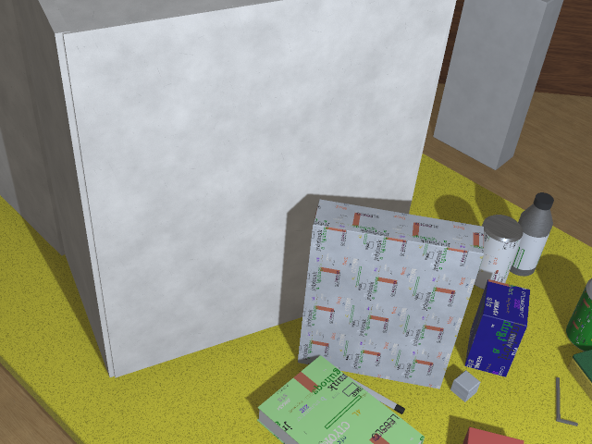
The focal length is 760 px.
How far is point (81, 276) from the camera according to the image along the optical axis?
3.685 ft

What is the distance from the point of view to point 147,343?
3.631ft

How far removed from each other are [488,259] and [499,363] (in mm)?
184

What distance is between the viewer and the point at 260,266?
1.108 meters

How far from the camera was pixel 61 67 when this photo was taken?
775mm

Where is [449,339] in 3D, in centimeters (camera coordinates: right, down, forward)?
(21.5, 16.4, 107.1)

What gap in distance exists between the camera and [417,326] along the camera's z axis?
106.6 centimetres

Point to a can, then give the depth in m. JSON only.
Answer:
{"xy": [499, 248], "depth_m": 1.237}

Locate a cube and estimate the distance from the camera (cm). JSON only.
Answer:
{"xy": [465, 386], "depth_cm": 112.1}

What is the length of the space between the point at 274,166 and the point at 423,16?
264mm

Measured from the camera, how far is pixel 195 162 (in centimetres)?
92.8

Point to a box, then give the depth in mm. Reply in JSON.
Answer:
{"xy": [498, 327], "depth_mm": 1110}

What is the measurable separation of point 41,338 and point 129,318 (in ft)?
0.660

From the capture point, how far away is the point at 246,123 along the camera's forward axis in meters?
0.925

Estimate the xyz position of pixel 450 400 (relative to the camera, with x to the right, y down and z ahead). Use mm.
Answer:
(229, 266, 1134)

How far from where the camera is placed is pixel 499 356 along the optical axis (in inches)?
45.15

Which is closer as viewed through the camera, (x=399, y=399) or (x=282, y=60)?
(x=282, y=60)

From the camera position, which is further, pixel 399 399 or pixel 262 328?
pixel 262 328

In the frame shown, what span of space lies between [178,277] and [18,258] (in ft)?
1.288

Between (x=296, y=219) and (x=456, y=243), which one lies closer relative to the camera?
(x=456, y=243)
